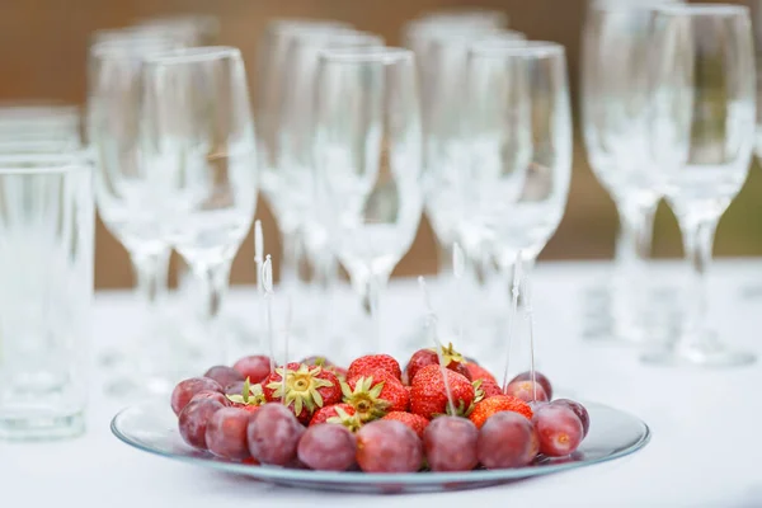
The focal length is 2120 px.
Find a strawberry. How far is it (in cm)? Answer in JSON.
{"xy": [302, 389], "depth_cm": 93.9}
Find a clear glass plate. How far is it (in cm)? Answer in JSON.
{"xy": [592, 448], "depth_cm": 94.7}
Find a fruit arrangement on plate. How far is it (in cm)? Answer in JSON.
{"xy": [377, 414], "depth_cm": 93.3}
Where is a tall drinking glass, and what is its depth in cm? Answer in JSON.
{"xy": [517, 153], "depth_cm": 117.3}
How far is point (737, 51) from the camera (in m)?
1.198
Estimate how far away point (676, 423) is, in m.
1.073
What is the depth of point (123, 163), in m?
1.192
